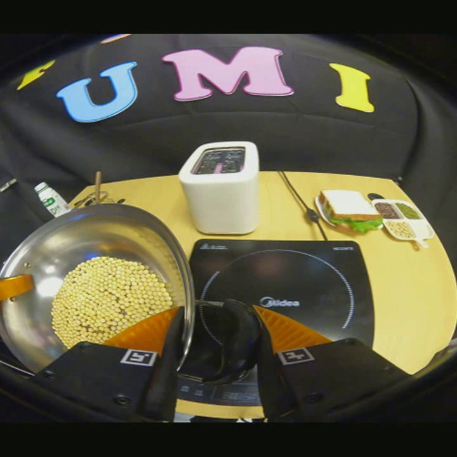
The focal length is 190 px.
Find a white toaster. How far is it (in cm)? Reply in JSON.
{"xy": [221, 187], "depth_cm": 26.4}
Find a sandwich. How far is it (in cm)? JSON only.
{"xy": [346, 211], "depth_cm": 29.4}
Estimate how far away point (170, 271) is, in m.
0.185
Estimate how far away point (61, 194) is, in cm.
70.6
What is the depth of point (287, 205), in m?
0.403
